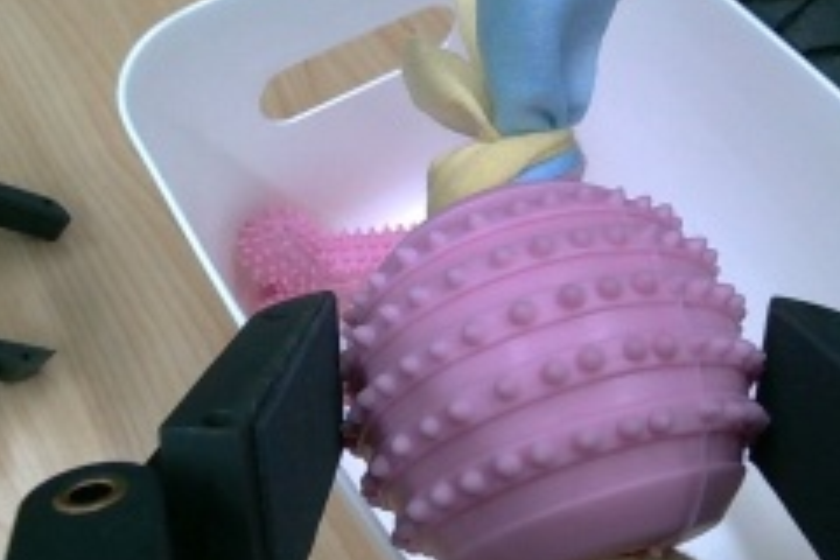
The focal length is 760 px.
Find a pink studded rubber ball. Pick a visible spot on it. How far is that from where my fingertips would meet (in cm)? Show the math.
Where the fingertips would meet: at (549, 369), depth ~ 11.2 cm
Pink studded rubber ball: at (554, 365), depth ~ 8.2 cm
Forward = object depth - fingertip depth = 8.2 - 11.2 = -3.0 cm
Right of the fingertips ~ -0.2 cm
Down from the fingertips ~ -0.2 cm
Straight-line distance = sqrt(forward**2 + right**2 + down**2) = sqrt((-3.0)**2 + (-0.2)**2 + (-0.2)**2) = 3.0 cm
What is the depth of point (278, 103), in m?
0.398
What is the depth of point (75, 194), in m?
0.367
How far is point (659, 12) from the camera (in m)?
0.274
